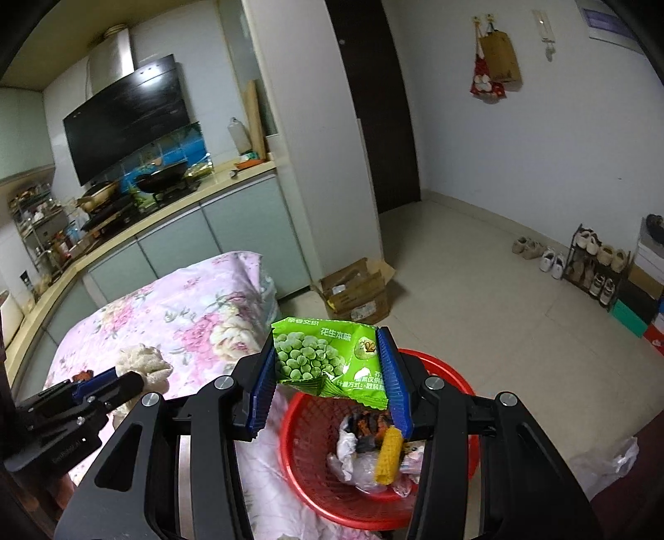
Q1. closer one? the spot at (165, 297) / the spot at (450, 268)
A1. The spot at (165, 297).

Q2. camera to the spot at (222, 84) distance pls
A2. ~118.6 centimetres.

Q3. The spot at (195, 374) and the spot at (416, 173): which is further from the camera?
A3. The spot at (416, 173).

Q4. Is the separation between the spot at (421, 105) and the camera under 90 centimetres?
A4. No.

